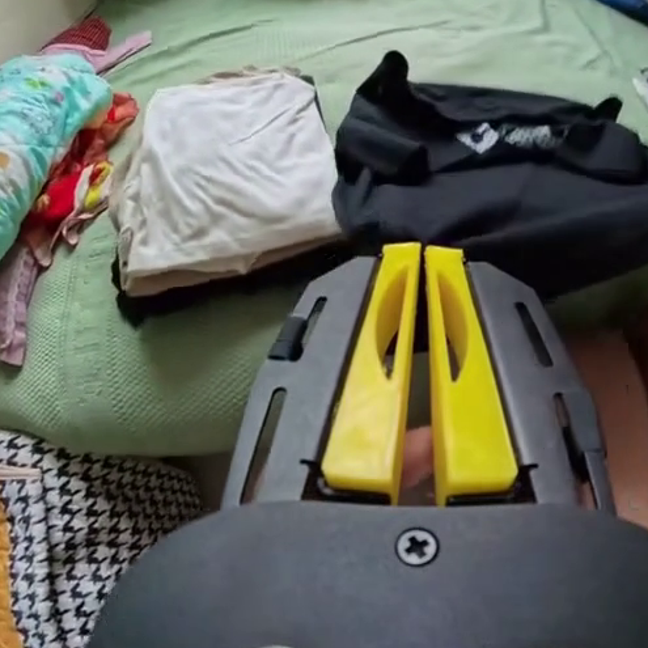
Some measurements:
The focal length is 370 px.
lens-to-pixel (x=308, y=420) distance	77 millimetres
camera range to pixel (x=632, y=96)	509 millimetres
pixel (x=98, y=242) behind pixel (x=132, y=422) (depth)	92 millimetres
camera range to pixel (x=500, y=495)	62 millimetres
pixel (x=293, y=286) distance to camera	460 millimetres
